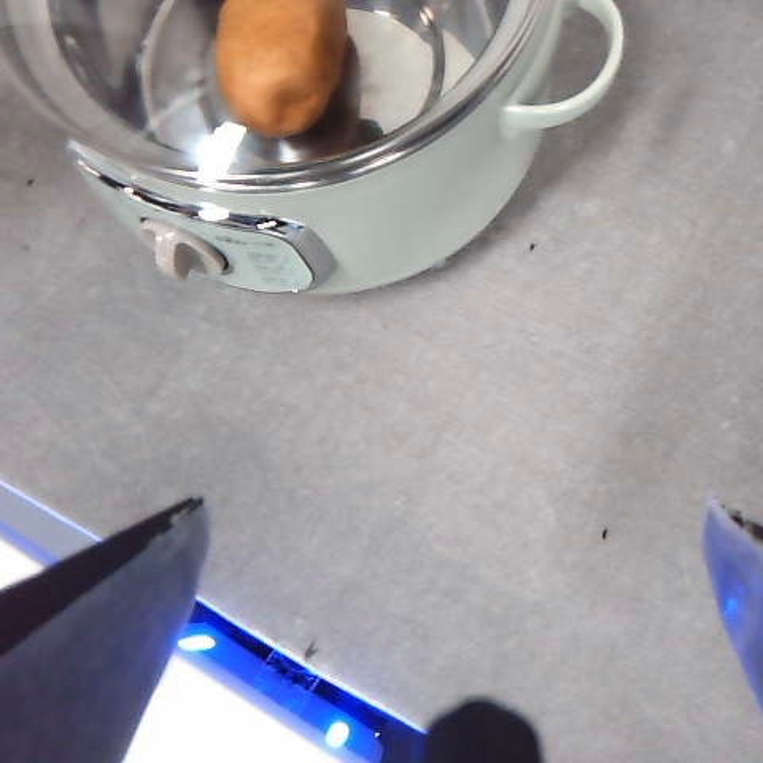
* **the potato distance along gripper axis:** 25.1 cm
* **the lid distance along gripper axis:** 28.9 cm
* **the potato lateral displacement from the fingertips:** left: 8.6 cm
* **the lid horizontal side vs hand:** left
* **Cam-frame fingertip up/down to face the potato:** up
